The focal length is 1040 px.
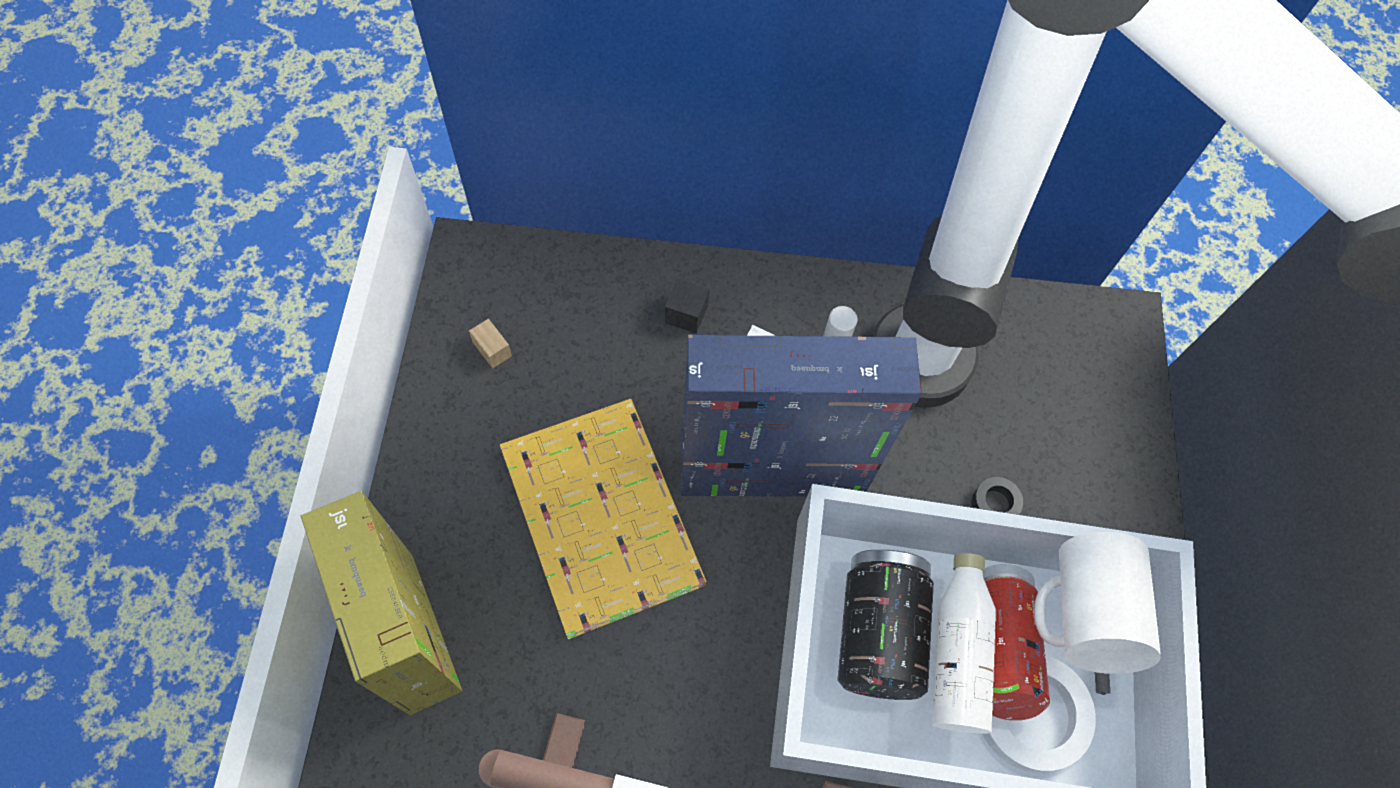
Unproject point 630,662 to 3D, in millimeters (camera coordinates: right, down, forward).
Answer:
(-72, 278, 1082)

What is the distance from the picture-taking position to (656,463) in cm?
115.4

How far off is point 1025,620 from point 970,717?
131 mm

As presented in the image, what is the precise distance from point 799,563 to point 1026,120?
18.98 inches

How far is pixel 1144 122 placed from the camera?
1.205 meters

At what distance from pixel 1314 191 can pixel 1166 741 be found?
1.759ft

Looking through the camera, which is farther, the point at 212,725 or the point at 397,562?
the point at 212,725

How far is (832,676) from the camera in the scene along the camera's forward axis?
108.1cm

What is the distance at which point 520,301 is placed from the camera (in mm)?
1252

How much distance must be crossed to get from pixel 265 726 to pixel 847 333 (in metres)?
0.714

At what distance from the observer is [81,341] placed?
2.079 m

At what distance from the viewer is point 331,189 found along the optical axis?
7.381ft

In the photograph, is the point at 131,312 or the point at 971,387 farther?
the point at 131,312

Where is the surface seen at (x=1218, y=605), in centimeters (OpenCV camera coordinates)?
(63.4, 25.9, 127.6)

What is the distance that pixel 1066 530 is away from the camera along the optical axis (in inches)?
40.68

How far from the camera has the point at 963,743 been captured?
3.473 feet

